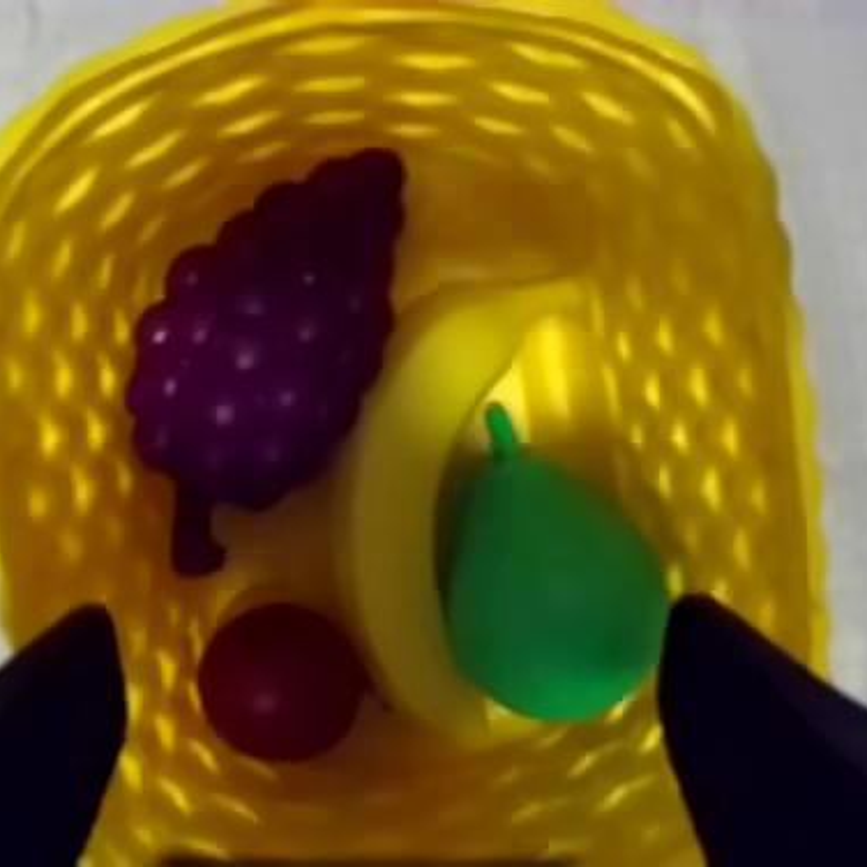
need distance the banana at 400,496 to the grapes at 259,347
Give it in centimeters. 5.6
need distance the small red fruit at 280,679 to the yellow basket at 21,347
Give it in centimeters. 10.9
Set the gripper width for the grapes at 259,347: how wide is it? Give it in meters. 0.061
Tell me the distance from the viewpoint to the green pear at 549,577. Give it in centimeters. 23.3
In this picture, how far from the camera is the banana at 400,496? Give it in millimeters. 244
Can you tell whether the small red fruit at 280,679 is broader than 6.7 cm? No.
